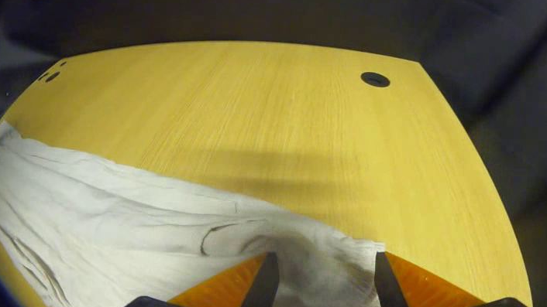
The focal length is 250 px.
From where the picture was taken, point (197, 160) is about 0.270 metres away.
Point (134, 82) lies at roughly 0.416 metres from the camera.
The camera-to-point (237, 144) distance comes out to 0.287 metres.
